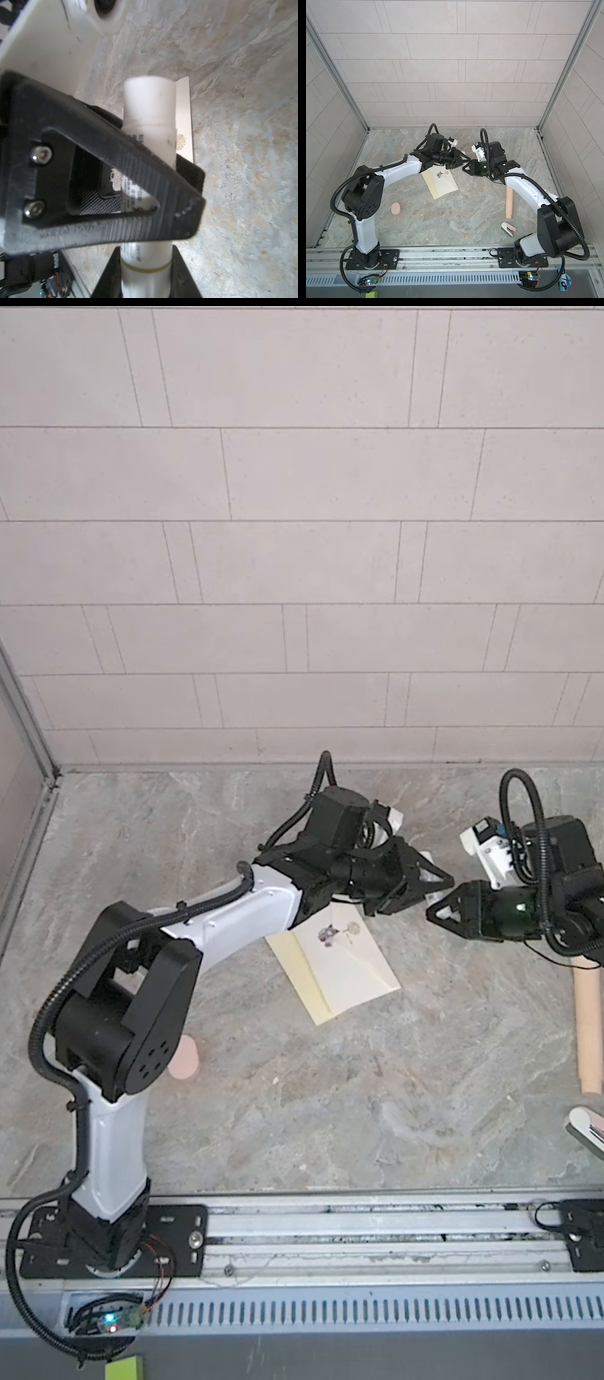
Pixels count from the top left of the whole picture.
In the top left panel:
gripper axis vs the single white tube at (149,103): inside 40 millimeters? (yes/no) no
